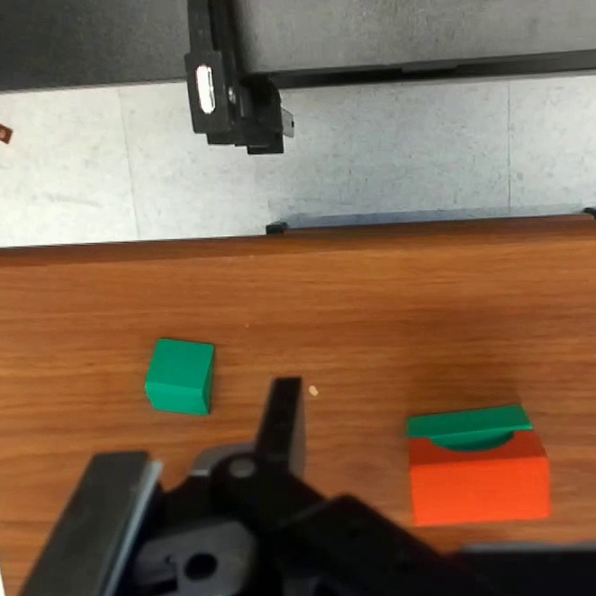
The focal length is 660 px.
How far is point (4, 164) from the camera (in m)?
1.14
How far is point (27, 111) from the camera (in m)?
1.10
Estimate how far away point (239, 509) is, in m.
0.10
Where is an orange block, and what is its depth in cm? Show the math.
Pixel: (487, 484)
Edges: (410, 482), (549, 473)
Apparent size = sqrt((549 - 410)**2 + (482 - 473)**2) = 139 px
True size ~ 6.2 cm
Depth = focal length * true size / apparent size = 660 * 6.2 / 139 = 29.4 cm
